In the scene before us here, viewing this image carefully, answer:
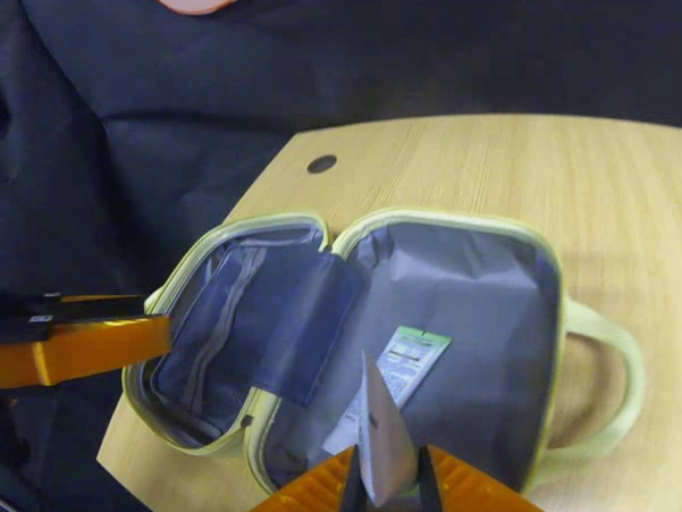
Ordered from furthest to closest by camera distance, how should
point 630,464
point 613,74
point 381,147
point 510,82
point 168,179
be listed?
point 168,179
point 381,147
point 510,82
point 613,74
point 630,464

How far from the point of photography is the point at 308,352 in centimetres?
31.0

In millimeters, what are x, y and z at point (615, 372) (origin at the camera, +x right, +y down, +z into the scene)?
(235, 108, 234)

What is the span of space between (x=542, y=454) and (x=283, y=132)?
754 mm

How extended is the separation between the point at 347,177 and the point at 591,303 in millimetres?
417

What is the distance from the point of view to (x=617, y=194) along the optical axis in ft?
1.179

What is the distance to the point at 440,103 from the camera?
56.5 centimetres

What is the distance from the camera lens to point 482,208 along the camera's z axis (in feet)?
1.414

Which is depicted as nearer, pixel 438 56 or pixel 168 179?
pixel 438 56

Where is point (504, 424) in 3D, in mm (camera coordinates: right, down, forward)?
(126, 147, 236)

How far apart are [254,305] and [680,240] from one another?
0.501 meters

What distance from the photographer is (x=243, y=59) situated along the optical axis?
56.8cm

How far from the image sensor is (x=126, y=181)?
2.519 ft

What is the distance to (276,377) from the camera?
283mm

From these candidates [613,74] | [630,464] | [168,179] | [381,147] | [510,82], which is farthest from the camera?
[168,179]

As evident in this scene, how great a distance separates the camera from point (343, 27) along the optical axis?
46.5 centimetres

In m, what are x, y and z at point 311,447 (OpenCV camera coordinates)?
(-0.030, 0.186, 0.276)

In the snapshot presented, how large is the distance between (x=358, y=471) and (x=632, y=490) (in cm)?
25.8

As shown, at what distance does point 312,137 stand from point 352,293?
1.638 ft

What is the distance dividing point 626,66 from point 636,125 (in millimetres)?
138

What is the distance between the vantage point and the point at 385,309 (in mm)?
357

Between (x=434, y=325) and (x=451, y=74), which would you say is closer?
(x=434, y=325)

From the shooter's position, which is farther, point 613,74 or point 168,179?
point 168,179
